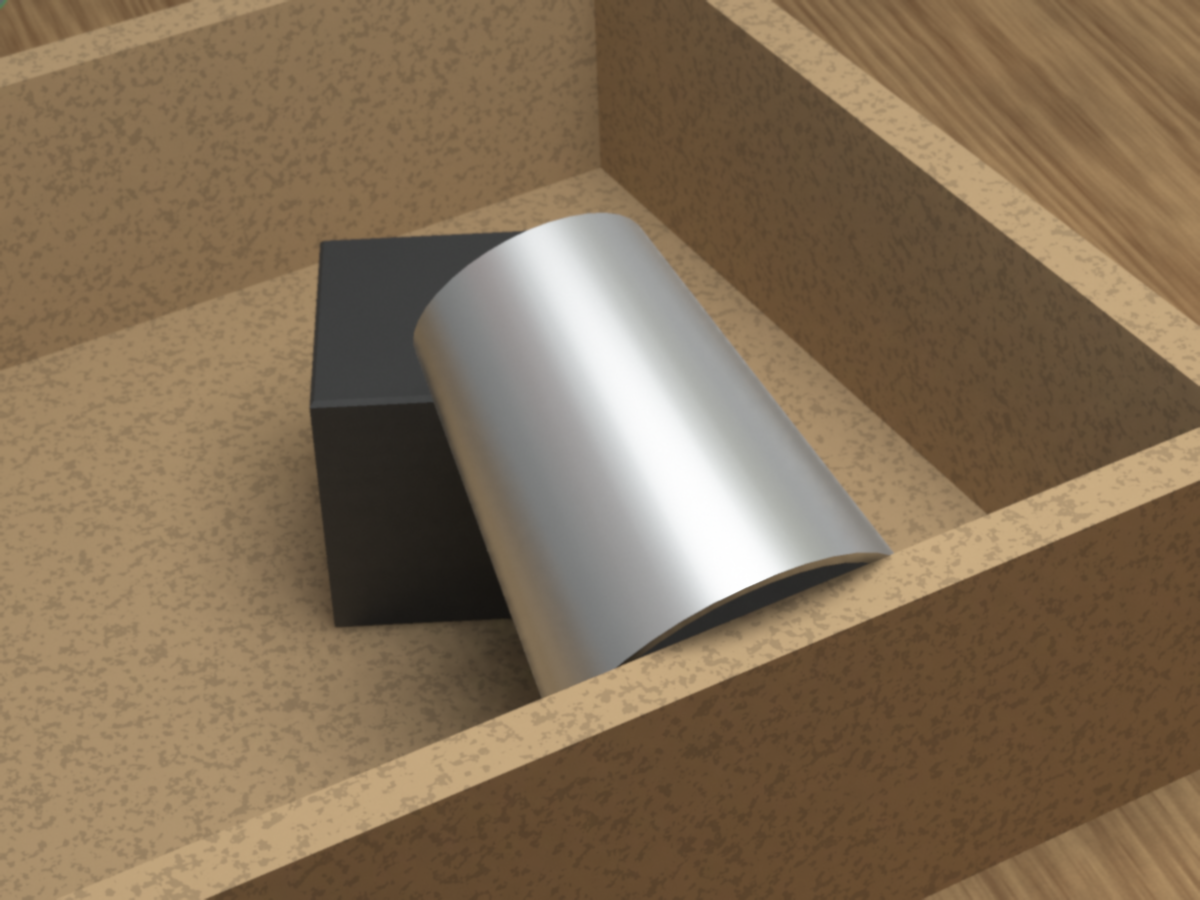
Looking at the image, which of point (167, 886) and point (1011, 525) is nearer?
point (167, 886)

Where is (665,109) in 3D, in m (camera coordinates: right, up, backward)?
(0.016, 0.081, -0.712)

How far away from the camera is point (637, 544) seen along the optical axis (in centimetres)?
50.5

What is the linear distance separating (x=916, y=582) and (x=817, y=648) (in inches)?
0.90

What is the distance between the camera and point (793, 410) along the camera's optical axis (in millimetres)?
673

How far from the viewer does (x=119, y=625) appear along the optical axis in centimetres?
62.2

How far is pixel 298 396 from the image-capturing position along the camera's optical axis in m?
0.683

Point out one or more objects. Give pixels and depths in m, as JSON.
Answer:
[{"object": "cup", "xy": [622, 452], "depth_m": 0.513}]

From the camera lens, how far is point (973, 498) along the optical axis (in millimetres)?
644

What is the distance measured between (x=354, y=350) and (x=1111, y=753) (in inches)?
6.58

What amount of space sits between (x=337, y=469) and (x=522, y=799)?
12.6 centimetres

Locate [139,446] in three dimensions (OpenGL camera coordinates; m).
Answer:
(-0.103, 0.001, -0.670)

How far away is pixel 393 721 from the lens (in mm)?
596

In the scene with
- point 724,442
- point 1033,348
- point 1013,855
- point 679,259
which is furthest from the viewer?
point 679,259

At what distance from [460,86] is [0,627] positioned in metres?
0.182

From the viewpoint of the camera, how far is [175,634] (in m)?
0.619

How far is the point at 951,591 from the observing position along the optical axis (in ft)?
1.684

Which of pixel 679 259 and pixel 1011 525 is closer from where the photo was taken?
pixel 1011 525
